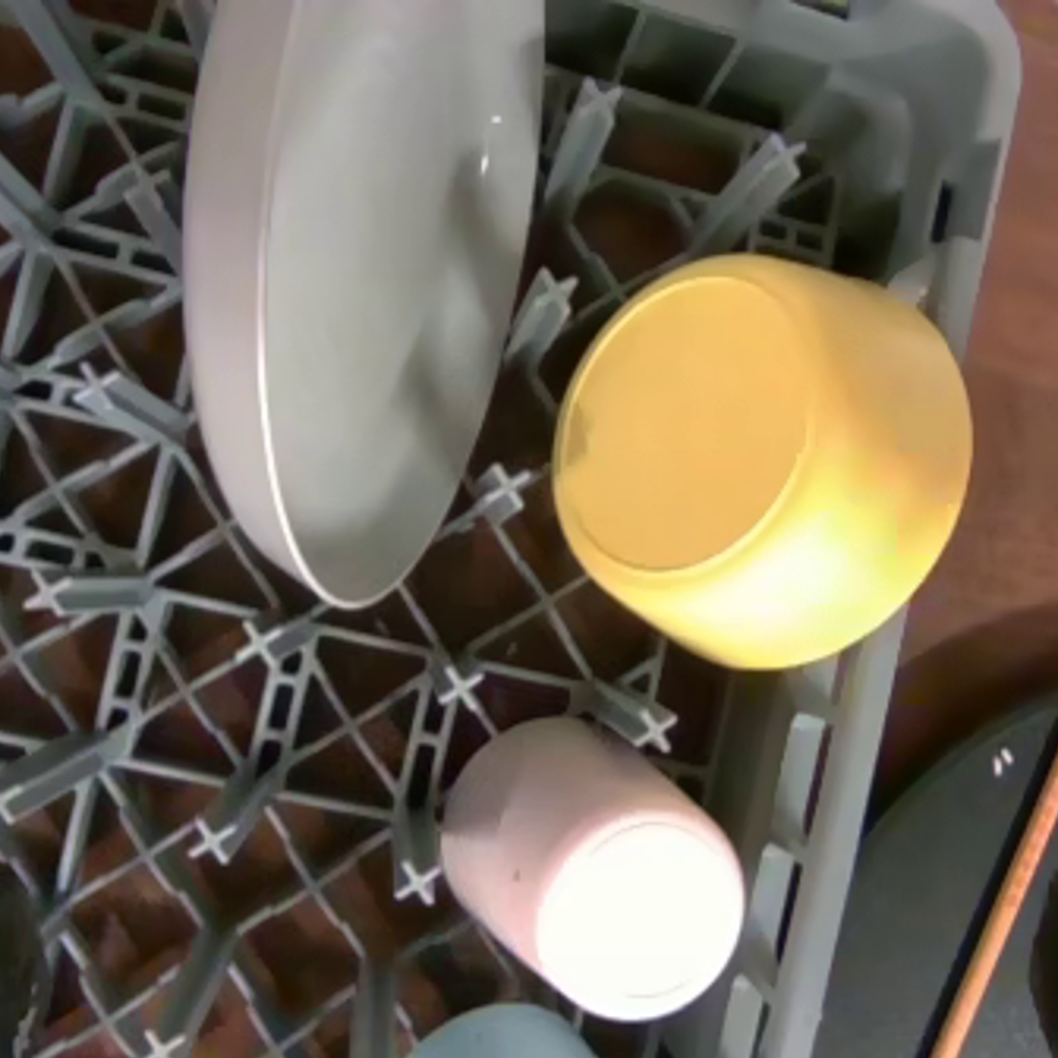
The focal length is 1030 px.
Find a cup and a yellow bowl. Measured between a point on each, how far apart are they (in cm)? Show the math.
Cup: at (590, 864), depth ≈ 25.5 cm
Yellow bowl: at (766, 423), depth ≈ 25.1 cm
Offset in the image plane ≈ 11.8 cm
Depth offset = 25.5 − 25.1 = 0.4 cm
Total distance = √(offset in the image plane² + depth offset²) = √(11.8² + 0.4²) = 11.8 cm
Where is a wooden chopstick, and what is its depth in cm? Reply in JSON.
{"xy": [1024, 864], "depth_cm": 38.2}
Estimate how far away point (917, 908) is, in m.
0.377
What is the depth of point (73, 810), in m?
0.330
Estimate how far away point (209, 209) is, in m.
0.168
